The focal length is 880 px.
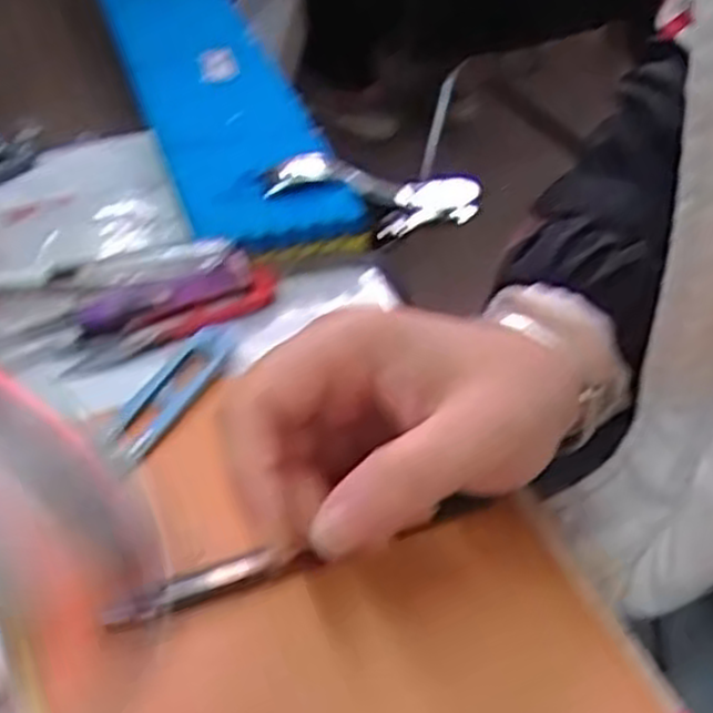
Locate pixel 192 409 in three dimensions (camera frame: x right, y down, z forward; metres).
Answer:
(-0.064, 0.021, 0.339)

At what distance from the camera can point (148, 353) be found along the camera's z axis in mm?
369

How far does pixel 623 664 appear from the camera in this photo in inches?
10.96

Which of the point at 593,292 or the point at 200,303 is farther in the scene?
the point at 200,303

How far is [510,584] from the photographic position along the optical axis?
29.3 cm

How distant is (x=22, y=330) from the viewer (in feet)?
1.224

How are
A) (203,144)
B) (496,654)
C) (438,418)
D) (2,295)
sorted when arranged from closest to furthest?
(438,418) < (496,654) < (2,295) < (203,144)

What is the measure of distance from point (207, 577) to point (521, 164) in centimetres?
169.6

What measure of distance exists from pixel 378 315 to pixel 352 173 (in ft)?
0.618

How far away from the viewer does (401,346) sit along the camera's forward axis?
26.3cm

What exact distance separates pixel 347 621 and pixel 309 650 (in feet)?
0.050

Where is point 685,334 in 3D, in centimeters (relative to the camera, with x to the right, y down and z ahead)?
(9.7, -0.7, 27.0)

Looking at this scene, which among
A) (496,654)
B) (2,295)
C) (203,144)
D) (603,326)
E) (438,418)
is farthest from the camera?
(203,144)

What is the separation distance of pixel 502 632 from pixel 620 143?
19.6cm

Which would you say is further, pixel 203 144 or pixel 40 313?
pixel 203 144

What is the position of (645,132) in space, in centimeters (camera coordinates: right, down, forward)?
(11.2, -8.7, 35.3)

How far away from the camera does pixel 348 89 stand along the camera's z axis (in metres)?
1.662

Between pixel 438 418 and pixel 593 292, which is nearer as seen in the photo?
pixel 438 418

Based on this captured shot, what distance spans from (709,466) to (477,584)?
8.0cm

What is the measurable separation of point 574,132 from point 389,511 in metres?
1.802

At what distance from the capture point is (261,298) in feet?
1.282

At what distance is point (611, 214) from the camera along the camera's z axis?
1.086 ft

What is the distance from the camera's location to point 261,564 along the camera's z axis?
28.9 centimetres
